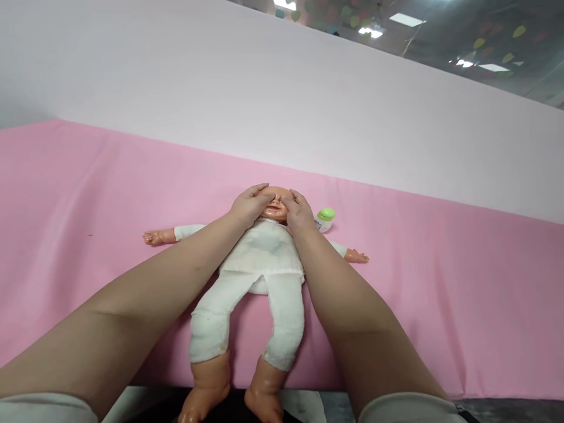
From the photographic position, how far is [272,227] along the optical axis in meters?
0.402

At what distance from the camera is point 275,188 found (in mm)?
454

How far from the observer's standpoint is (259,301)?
324 mm

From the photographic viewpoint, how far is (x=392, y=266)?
46.4 cm

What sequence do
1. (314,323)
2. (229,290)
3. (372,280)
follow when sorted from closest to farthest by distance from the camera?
(229,290), (314,323), (372,280)

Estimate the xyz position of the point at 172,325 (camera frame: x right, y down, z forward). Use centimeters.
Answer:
(-15.3, 20.8, 25.7)

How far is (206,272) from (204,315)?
8.2 centimetres

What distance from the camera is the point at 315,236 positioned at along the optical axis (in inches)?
14.81

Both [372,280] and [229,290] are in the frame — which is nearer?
[229,290]

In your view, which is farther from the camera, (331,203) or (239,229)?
(331,203)

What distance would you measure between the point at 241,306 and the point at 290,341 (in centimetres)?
11.3

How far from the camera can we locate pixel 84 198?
0.446 m

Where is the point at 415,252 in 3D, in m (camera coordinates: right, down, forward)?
(0.395, 0.161, 0.530)

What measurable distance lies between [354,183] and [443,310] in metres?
0.627

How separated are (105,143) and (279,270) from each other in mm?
808

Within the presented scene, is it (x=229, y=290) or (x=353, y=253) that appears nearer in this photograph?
(x=229, y=290)

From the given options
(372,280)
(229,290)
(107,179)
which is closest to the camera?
(229,290)

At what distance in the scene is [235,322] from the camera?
0.967 feet

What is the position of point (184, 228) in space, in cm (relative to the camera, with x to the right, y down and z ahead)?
(-20.1, 4.7, 38.2)

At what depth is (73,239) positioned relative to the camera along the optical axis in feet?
1.196

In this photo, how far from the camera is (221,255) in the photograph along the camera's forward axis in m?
0.341

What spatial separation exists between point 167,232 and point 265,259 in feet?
0.716

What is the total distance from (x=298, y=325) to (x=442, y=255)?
0.561 m
